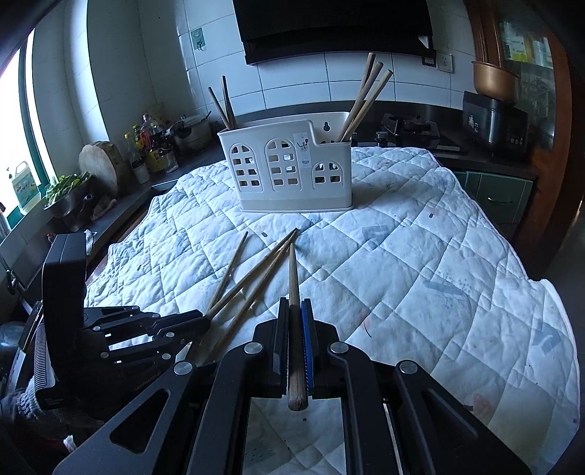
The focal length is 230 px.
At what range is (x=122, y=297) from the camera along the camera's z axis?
0.27 metres

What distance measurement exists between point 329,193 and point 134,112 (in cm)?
119.5

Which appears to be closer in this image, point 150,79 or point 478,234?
point 478,234

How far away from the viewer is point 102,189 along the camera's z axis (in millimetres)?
708

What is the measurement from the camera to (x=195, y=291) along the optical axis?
0.26m

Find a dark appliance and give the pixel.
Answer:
(494, 121)

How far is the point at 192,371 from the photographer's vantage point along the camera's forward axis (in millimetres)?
65

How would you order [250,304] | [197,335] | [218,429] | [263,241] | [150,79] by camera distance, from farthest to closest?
1. [150,79]
2. [263,241]
3. [250,304]
4. [197,335]
5. [218,429]

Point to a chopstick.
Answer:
(293, 278)

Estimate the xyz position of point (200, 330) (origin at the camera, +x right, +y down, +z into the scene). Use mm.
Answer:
(-87, 78, 192)

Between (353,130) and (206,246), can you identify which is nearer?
(353,130)

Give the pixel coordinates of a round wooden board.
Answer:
[101, 164]

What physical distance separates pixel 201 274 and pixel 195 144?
0.92 metres

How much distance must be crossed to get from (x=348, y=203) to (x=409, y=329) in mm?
213

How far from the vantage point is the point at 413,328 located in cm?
17.6

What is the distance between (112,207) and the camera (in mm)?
684

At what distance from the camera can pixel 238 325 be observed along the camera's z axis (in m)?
0.21

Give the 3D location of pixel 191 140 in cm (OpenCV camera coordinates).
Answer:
(-47.5, -51.7, 90.7)

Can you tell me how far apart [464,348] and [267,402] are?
18.0 centimetres

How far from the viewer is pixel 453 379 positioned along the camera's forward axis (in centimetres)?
12.7
